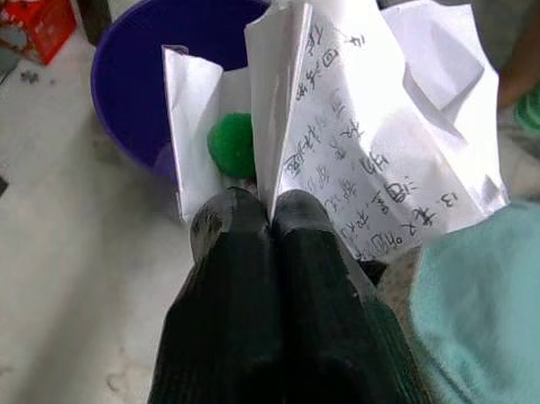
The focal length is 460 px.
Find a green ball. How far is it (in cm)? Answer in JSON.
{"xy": [230, 146], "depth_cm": 12.3}
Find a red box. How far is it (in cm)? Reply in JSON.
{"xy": [20, 6], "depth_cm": 79.8}
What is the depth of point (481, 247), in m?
0.386
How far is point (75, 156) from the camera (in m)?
0.833
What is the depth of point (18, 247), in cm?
76.0
